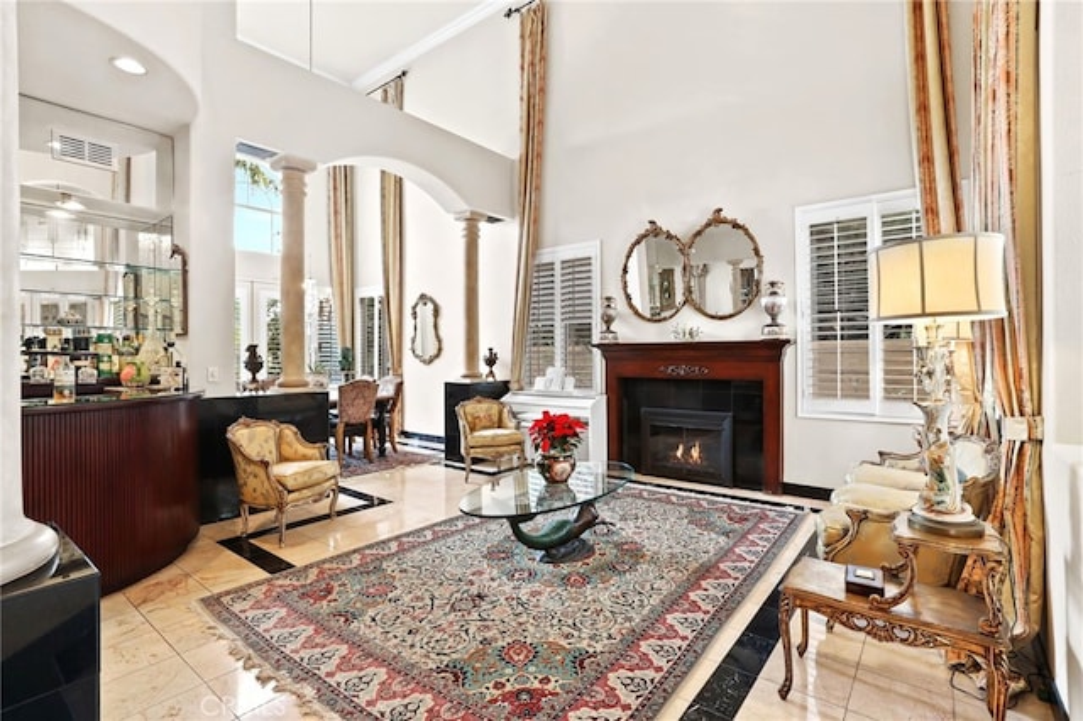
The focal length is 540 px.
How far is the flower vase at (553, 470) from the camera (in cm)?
363.7
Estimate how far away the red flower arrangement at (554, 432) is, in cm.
362.5
